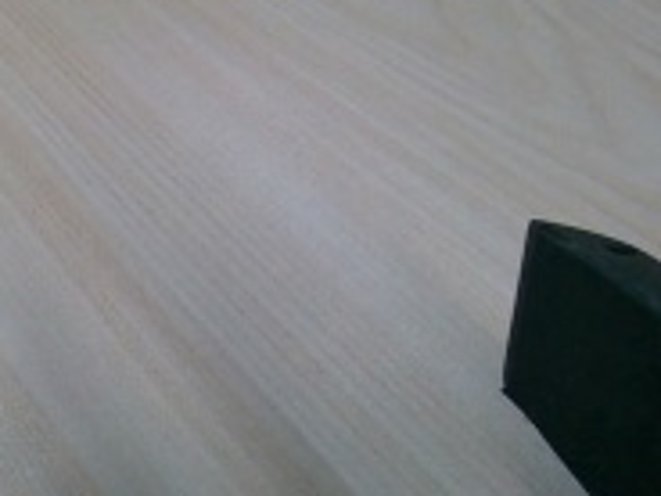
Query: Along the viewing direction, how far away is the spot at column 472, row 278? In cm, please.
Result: About 15.8 centimetres from the camera.
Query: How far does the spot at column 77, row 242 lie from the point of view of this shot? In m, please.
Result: Roughly 0.150 metres.
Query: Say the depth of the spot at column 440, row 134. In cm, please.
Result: 17.8 centimetres.
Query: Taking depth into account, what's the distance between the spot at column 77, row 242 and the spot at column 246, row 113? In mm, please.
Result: It's about 49 millimetres.
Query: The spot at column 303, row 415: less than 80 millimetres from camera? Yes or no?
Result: no
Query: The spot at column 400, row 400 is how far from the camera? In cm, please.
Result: About 14.2 centimetres from the camera.
